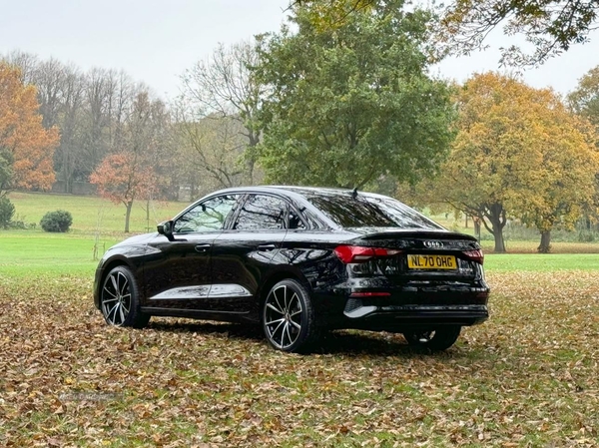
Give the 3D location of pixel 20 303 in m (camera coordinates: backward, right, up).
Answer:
(-14.10, -4.47, -1.28)

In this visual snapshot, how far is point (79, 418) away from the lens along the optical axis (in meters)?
5.75

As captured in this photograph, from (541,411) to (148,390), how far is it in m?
2.88

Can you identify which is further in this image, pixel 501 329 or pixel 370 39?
pixel 370 39

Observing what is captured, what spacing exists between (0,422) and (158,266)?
4.47 meters

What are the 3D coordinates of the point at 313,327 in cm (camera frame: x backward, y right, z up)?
(-812, 13, -96)

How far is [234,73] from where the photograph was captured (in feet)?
175

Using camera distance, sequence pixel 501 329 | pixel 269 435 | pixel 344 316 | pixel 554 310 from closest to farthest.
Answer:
pixel 269 435
pixel 344 316
pixel 501 329
pixel 554 310

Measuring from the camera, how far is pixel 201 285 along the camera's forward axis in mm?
9477

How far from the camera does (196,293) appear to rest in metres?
9.49

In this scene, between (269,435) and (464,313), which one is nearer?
(269,435)

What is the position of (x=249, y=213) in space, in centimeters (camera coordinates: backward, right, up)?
(-930, -53, 12)

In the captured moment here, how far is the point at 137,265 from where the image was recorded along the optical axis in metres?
10.2

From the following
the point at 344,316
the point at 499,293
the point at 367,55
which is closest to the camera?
the point at 344,316

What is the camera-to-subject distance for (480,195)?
2087 inches

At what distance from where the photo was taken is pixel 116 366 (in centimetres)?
762

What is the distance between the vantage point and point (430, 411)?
6105mm

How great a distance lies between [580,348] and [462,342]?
1266mm

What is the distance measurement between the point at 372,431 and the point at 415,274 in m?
2.69

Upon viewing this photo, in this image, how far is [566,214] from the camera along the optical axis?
56.0m

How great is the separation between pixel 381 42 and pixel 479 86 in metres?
23.4

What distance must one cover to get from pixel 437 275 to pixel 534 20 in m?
10.7

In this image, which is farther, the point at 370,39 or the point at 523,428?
the point at 370,39
